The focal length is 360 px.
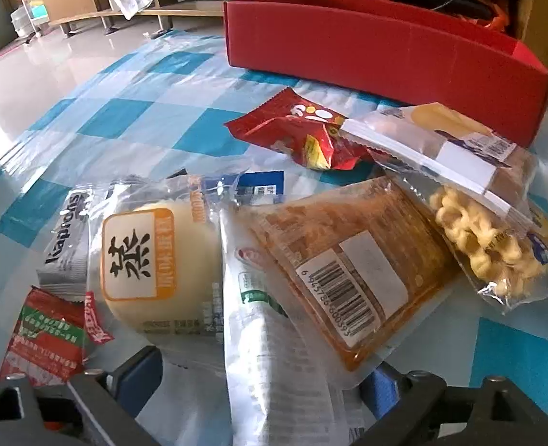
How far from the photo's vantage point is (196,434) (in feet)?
0.441

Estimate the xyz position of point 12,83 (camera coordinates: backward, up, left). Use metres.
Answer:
(-1.212, 0.678, 1.145)

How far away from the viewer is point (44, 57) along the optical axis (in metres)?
1.335

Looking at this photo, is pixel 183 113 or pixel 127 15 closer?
pixel 183 113

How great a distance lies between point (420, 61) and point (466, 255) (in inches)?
6.43

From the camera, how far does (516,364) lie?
142 millimetres

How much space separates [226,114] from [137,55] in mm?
208

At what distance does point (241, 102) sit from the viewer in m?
0.288

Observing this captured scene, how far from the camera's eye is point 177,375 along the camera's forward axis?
151 mm

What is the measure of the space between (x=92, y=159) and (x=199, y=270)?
179mm

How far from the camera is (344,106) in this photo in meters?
0.279

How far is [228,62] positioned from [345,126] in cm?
21.8

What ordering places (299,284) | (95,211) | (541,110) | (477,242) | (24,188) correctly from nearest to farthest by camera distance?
(299,284) < (477,242) < (95,211) < (541,110) < (24,188)

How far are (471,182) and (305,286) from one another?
0.091m

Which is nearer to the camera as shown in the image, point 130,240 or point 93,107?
point 130,240

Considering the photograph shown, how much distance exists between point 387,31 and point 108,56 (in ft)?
4.011

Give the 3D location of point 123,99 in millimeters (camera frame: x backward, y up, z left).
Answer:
(-309, 122, 141)

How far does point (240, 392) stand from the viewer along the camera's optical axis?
107 millimetres

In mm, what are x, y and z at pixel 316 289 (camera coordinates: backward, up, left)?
(-125, -23, -15)

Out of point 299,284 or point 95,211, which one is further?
point 95,211

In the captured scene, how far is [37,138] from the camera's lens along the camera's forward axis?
290mm

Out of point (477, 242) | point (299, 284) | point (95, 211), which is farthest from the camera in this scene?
point (95, 211)

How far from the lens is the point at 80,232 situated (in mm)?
183
